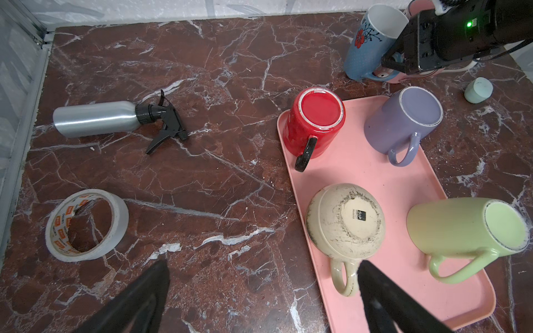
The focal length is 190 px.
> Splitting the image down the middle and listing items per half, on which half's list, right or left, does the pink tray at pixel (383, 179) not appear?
Left
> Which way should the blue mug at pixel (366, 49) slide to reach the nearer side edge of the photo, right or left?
Right
